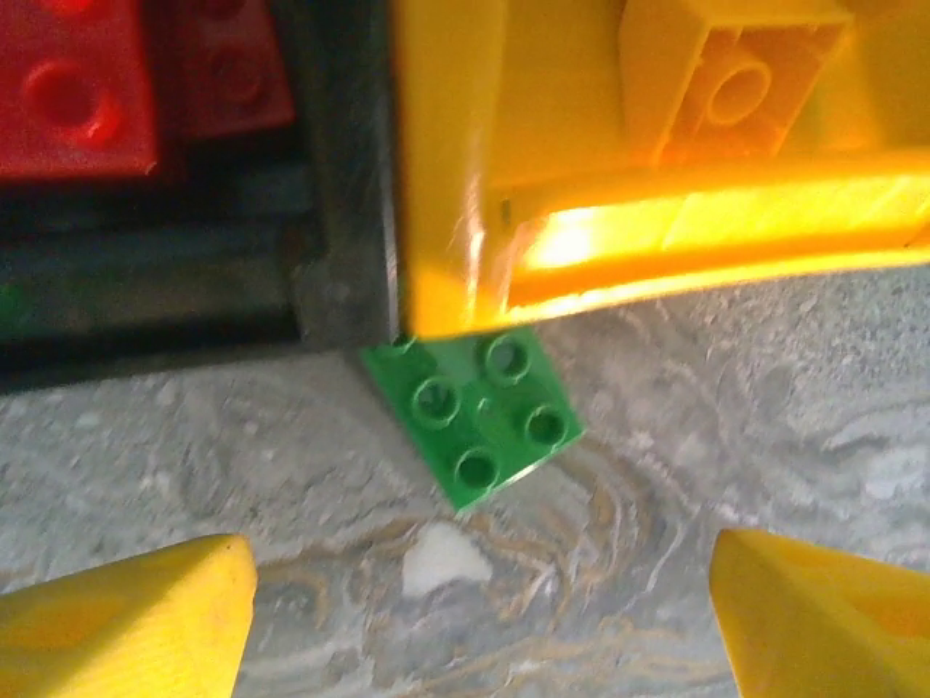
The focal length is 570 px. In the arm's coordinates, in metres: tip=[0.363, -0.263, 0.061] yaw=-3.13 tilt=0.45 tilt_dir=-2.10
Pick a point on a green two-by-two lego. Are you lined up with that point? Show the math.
Green two-by-two lego: at (472, 416)
Spot straight below the gripper: (452, 516)
Offset right in the picture ≈ 0.003 m
Offset up in the picture ≈ 0.021 m
Picture right, in the arm's axes = (cos(yaw), sin(yaw)) = (cos(-3.13), sin(-3.13)) = (-1.000, -0.012)
Picture up, in the arm's axes = (-sin(yaw), cos(yaw)) = (0.012, -1.000)
Move = offset right * picture right + offset up * picture up = 0.003 * (-1.000, -0.012) + 0.021 * (0.012, -1.000) = (-0.003, -0.021) m
Target = tip + move = (0.363, -0.263) + (-0.003, -0.021) = (0.360, -0.284) m
Distance to move = sqrt((-0.003)^2 + (-0.021)^2) = 0.021 m
Lined up (within 0.02 m)? 0.021 >= 0.02, so no
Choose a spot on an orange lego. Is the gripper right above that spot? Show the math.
Orange lego: at (734, 73)
Spot straight below the gripper: (452, 516)
Offset right in the picture ≈ 0.054 m
Offset up in the picture ≈ 0.087 m
Picture right, in the arm's axes = (cos(yaw), sin(yaw)) = (cos(-3.13), sin(-3.13)) = (-1.000, -0.012)
Picture up, in the arm's axes = (-sin(yaw), cos(yaw)) = (0.012, -1.000)
Move = offset right * picture right + offset up * picture up = 0.054 * (-1.000, -0.012) + 0.087 * (0.012, -1.000) = (-0.053, -0.088) m
Target = tip + move = (0.363, -0.263) + (-0.053, -0.088) = (0.310, -0.351) m
Distance to move = sqrt((-0.053)^2 + (-0.088)^2) = 0.103 m
Lined up (within 0.02 m)? 0.103 >= 0.02, so no
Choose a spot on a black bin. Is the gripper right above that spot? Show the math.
Black bin: at (333, 159)
Spot straight below the gripper: (452, 516)
Offset right in the picture ≈ -0.022 m
Offset up in the picture ≈ 0.059 m
Picture right, in the arm's axes = (cos(yaw), sin(yaw)) = (cos(-3.13), sin(-3.13)) = (-1.000, -0.012)
Picture up, in the arm's axes = (-sin(yaw), cos(yaw)) = (0.012, -1.000)
Move = offset right * picture right + offset up * picture up = -0.022 * (-1.000, -0.012) + 0.059 * (0.012, -1.000) = (0.023, -0.059) m
Target = tip + move = (0.363, -0.263) + (0.023, -0.059) = (0.386, -0.322) m
Distance to move = sqrt(0.023^2 + (-0.059)^2) = 0.063 m
Lined up (within 0.02 m)? 0.063 >= 0.02, so no
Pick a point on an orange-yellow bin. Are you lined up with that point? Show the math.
Orange-yellow bin: at (436, 176)
Spot straight below the gripper: (452, 516)
Offset right in the picture ≈ -0.010 m
Offset up in the picture ≈ 0.057 m
Picture right, in the arm's axes = (cos(yaw), sin(yaw)) = (cos(-3.13), sin(-3.13)) = (-1.000, -0.012)
Picture up, in the arm's axes = (-sin(yaw), cos(yaw)) = (0.012, -1.000)
Move = offset right * picture right + offset up * picture up = -0.010 * (-1.000, -0.012) + 0.057 * (0.012, -1.000) = (0.011, -0.057) m
Target = tip + move = (0.363, -0.263) + (0.011, -0.057) = (0.374, -0.320) m
Distance to move = sqrt(0.011^2 + (-0.057)^2) = 0.058 m
Lined up (within 0.02 m)? 0.058 >= 0.02, so no
